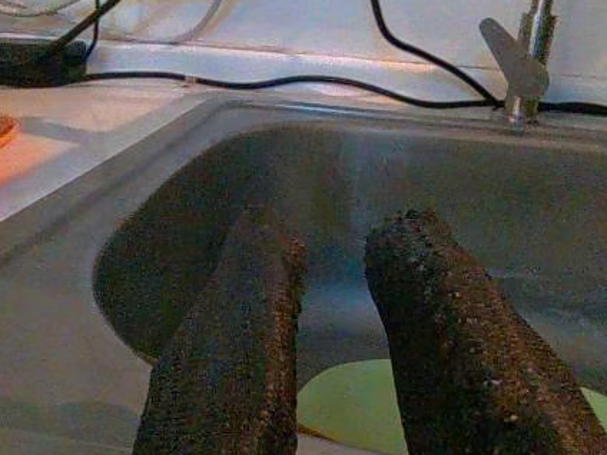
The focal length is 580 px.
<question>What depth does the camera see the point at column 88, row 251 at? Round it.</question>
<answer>8 in</answer>
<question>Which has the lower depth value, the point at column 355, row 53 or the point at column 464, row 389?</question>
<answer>the point at column 464, row 389</answer>
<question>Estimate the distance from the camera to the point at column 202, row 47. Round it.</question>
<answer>21 in</answer>
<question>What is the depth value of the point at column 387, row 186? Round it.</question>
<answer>18 in</answer>
